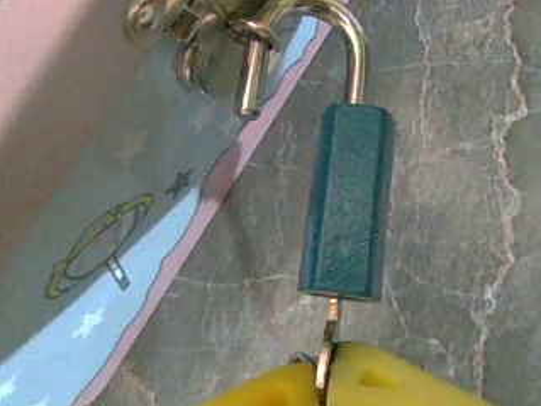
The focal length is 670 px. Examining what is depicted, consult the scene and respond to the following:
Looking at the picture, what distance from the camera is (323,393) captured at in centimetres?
8.1

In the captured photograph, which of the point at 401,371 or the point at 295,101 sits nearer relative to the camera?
the point at 401,371

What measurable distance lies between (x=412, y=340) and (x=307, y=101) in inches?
2.13

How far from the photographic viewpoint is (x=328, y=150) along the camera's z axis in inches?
3.64

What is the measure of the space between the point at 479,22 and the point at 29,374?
108 millimetres

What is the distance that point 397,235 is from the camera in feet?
0.441

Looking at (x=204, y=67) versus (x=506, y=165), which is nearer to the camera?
(x=204, y=67)

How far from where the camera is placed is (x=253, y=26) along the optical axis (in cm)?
9.8

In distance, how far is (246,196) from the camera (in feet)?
0.476

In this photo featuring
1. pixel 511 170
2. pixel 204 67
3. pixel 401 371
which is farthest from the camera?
pixel 511 170

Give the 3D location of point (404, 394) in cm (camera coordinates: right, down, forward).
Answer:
(1.5, 2.1, 7.5)

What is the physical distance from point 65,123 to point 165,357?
77 mm

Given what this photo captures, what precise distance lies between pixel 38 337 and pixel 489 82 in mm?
96

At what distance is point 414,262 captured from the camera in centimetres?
13.3

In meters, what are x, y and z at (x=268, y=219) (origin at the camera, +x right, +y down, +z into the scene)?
(0.000, 0.003, 0.143)

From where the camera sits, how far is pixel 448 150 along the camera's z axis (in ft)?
0.438

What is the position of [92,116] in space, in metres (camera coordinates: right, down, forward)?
(-0.022, -0.011, 0.084)

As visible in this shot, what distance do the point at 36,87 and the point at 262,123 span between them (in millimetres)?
71

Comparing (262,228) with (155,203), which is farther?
(262,228)

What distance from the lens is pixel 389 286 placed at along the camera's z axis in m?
0.134

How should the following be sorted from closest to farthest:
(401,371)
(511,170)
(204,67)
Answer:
(401,371) → (204,67) → (511,170)

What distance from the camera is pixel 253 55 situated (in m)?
0.099

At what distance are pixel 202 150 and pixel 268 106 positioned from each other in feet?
0.077
